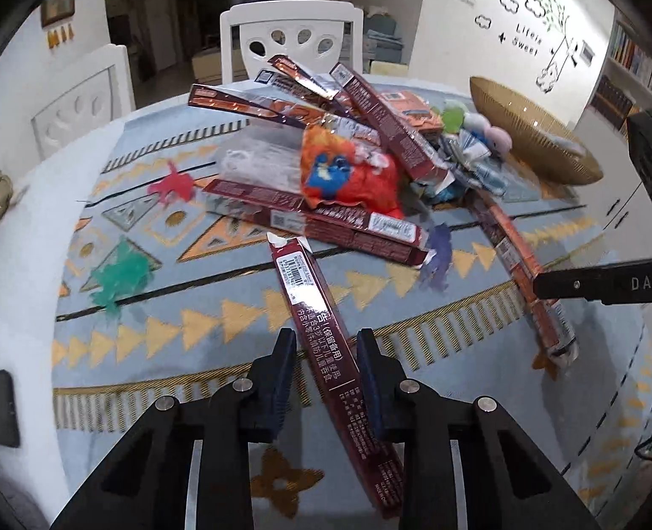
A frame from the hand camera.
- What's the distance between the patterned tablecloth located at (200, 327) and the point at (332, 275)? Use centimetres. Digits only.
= 8.7
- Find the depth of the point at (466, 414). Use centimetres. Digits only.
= 6.3
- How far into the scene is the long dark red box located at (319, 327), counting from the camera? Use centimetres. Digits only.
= 13.7
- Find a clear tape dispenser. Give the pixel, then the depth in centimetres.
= not in view
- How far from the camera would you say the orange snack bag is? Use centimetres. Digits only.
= 16.3
